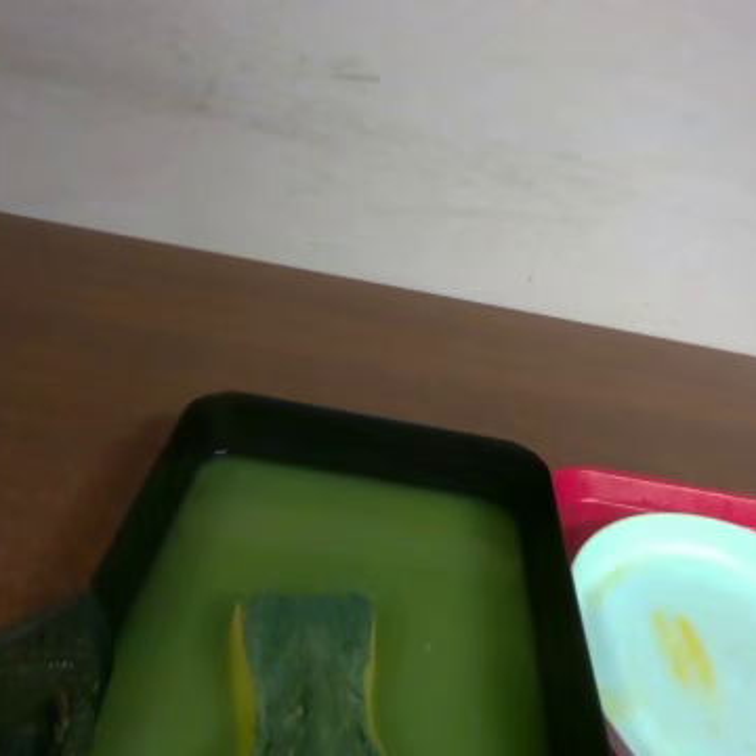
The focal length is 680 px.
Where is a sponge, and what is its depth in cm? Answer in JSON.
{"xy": [301, 637], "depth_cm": 25.8}
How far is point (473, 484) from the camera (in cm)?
38.0
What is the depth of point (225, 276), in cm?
57.2
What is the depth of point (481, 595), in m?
0.33
